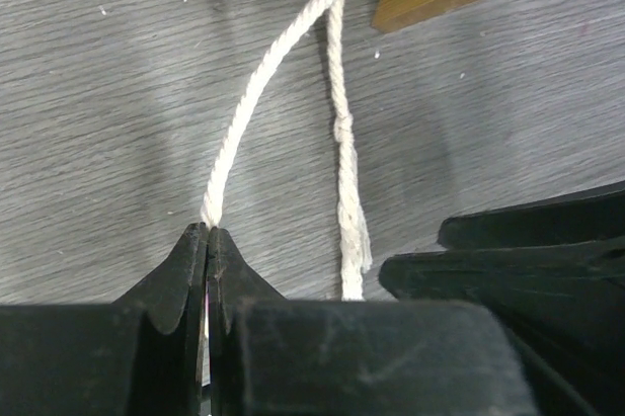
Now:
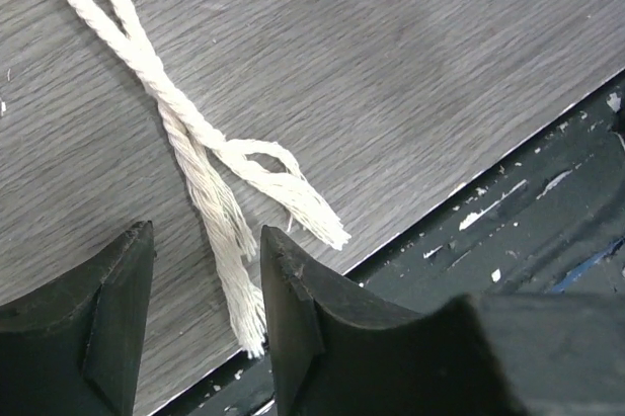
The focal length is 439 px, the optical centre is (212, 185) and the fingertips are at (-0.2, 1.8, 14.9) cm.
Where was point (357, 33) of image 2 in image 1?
[479, 127]
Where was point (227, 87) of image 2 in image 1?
[380, 144]
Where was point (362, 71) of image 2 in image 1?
[473, 156]
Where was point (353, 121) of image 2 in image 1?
[457, 191]
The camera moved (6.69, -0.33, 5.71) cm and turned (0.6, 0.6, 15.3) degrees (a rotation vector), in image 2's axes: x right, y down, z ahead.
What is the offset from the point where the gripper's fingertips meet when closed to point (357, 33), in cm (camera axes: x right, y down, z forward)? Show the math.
In image 1: (479, 127)
Lens distortion: small
With the camera's turn undone = (479, 127) rotated by (-0.6, -0.6, -15.3) degrees = (448, 65)
Disparity in x = 448 - 357 = 91 px
Pixels from centre = 448 - 212 = 236 px
Depth = (focal length * move right - pixels from centre * move ahead) / disparity = (439 * 6.69 - 236 * 5.71) / 91 = (2936.91 - 1347.56) / 91 = 1589.35 / 91 = 17.5 cm
Right of the camera = (x - centre x) * depth / focal length = (357 - 212) * 17.5 / 439 = 5.8 cm
Down from the camera = (y - centre y) * depth / focal length = (33 - 185) * 17.5 / 439 = -6.1 cm
Offset = (right, down, depth) - fingertips = (5.8, -6.1, 17.5) - (-0.2, 1.8, 14.9) = (6.0, -7.9, 2.6) cm
If I closed now, would that point be between the fingertips? no
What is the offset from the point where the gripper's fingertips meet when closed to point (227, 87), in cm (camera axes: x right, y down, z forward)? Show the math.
In image 1: (380, 144)
Lens distortion: small
With the camera's turn undone = (380, 144) rotated by (-0.6, -0.6, -15.3) degrees = (359, 107)
Disparity in x = 359 - 227 = 132 px
Pixels from centre = 359 - 212 = 147 px
Depth = (focal length * move right - pixels from centre * move ahead) / disparity = (439 * 6.69 - 147 * 5.71) / 132 = (2936.91 - 839.37) / 132 = 2097.54 / 132 = 15.9 cm
Right of the camera = (x - centre x) * depth / focal length = (227 - 212) * 15.9 / 439 = 0.5 cm
Down from the camera = (y - centre y) * depth / focal length = (87 - 185) * 15.9 / 439 = -3.5 cm
Offset = (right, down, depth) - fingertips = (0.5, -3.5, 15.9) - (-0.2, 1.8, 14.9) = (0.7, -5.3, 1.0) cm
If I closed now, would that point be between the fingertips? no
